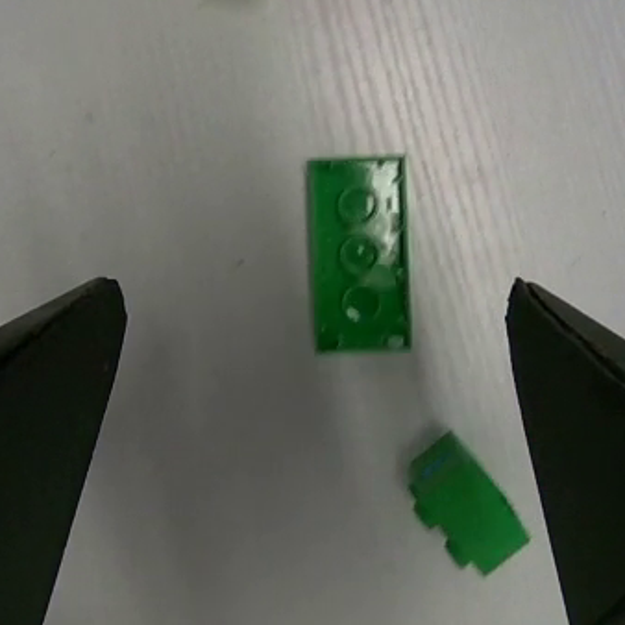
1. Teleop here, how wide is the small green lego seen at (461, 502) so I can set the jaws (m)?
0.022 metres.
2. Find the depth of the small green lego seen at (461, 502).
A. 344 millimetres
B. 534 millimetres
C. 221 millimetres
C
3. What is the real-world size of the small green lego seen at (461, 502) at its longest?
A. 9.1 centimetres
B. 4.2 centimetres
B
